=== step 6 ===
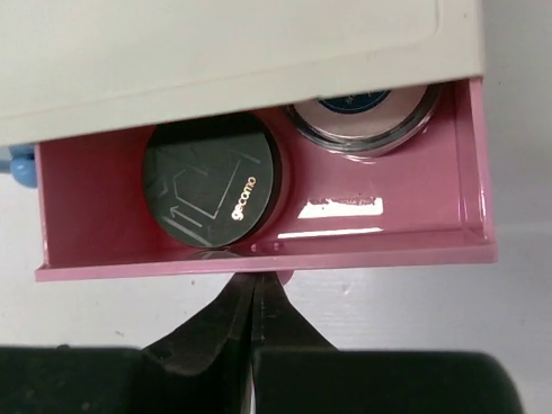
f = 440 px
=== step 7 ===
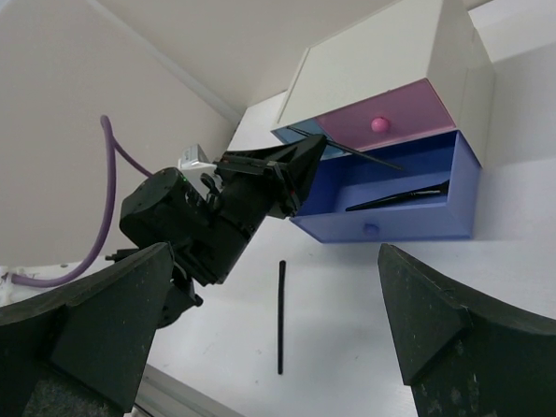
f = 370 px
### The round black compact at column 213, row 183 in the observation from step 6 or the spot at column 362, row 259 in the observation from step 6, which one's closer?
the spot at column 362, row 259 in the observation from step 6

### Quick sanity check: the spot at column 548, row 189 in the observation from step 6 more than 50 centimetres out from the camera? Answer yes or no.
no

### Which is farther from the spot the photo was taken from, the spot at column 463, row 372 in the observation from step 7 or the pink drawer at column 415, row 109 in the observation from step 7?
the pink drawer at column 415, row 109 in the observation from step 7

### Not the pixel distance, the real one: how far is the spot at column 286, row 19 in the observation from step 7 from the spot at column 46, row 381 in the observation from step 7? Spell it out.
seventy-nine centimetres

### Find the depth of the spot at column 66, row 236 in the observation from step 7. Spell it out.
seventy-eight centimetres

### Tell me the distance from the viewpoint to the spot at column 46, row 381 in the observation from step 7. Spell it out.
eight centimetres

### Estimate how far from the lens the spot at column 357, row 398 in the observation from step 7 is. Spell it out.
forty centimetres

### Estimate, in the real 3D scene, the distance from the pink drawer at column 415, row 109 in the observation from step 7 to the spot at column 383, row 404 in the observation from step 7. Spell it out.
thirty-one centimetres

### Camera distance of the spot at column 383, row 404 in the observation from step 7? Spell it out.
thirty-seven centimetres

